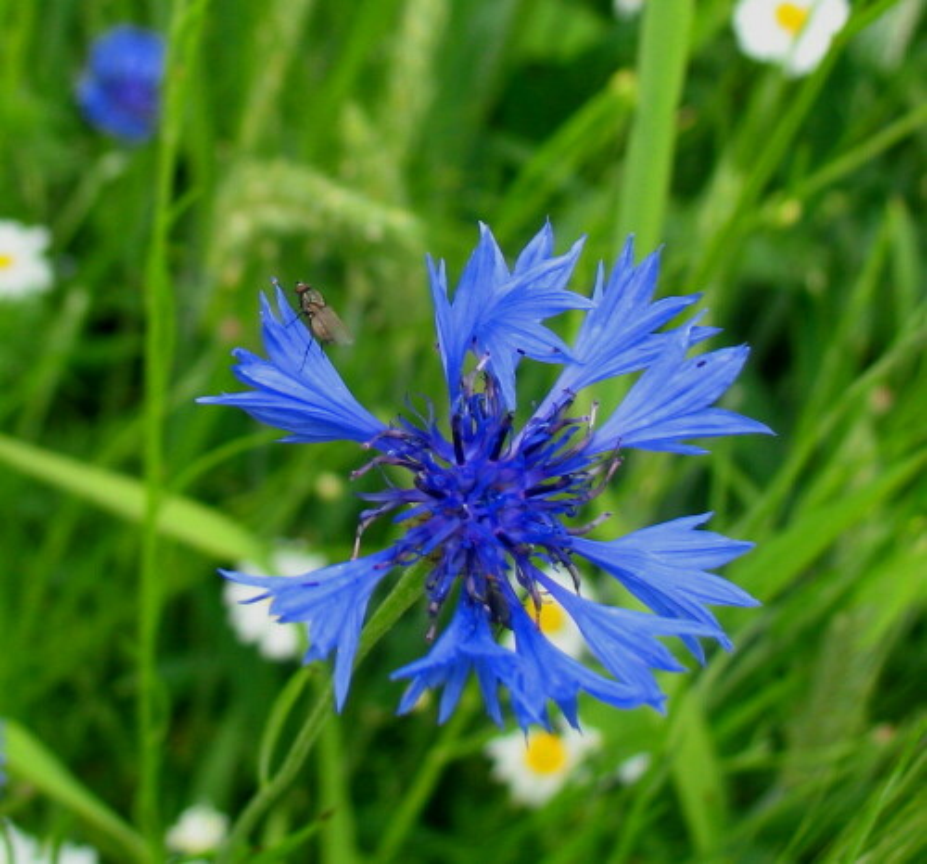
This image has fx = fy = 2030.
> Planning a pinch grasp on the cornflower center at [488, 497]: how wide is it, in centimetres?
about 2.0 cm
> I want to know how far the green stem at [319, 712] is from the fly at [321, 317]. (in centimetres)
about 3.9 cm
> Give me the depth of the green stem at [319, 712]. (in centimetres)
about 16.4 cm
